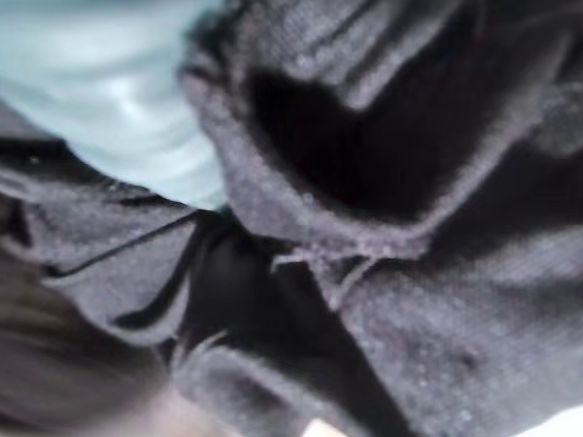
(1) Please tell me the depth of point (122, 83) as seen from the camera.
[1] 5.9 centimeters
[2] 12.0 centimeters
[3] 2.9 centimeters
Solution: 1
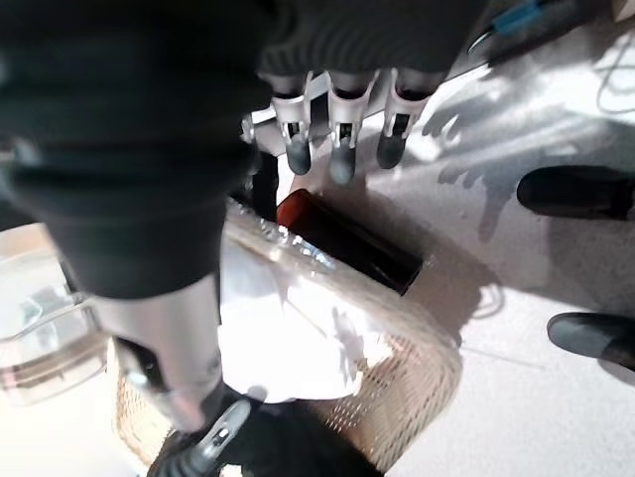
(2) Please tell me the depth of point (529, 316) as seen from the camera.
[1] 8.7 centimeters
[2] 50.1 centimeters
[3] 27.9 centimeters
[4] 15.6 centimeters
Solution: 2
